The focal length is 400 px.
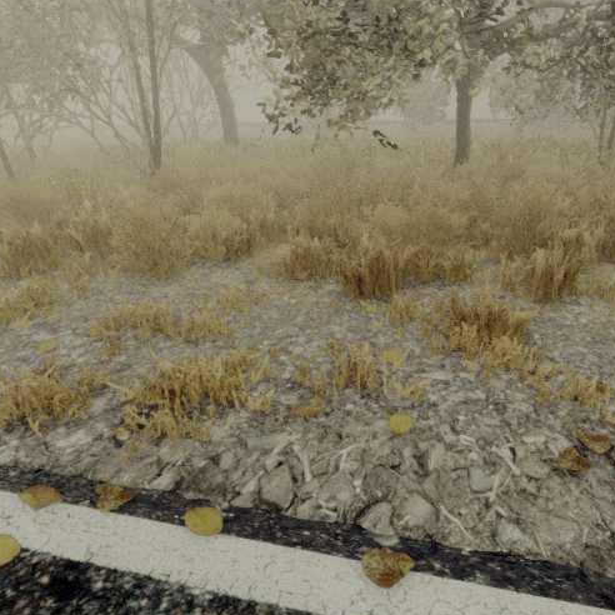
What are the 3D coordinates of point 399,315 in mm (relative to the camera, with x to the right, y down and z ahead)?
(625, 60, 2660)

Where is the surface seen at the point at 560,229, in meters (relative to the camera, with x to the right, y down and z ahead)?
(2.32, -0.71, 3.56)

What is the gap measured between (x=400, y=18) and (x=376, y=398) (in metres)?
3.59

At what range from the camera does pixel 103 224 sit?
165 inches

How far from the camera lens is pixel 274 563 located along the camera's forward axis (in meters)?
1.07

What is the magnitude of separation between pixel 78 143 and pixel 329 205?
524 inches

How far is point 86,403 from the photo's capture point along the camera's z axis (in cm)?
196

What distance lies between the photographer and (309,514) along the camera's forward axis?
1321 mm

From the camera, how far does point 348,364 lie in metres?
2.22

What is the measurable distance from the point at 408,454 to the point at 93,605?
1.12m

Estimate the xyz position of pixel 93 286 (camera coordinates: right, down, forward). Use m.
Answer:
(-1.78, -0.16, 3.46)

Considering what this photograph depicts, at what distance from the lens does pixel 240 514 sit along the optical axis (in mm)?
1307

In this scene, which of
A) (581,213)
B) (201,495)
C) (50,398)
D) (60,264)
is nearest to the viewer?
(201,495)

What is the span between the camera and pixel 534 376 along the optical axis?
195 cm

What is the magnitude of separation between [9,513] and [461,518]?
1.45 meters

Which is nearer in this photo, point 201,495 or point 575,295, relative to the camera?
point 201,495

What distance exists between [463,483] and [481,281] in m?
2.18

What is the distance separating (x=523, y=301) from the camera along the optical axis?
2.85 meters

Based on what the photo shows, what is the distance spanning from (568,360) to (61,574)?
2.41 m

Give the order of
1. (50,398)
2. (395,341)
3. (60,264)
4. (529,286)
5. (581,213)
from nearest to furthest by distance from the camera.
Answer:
(50,398) < (395,341) < (529,286) < (60,264) < (581,213)

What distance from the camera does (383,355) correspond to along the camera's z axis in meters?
2.25

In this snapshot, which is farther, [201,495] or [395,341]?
[395,341]

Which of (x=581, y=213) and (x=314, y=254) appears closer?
(x=314, y=254)
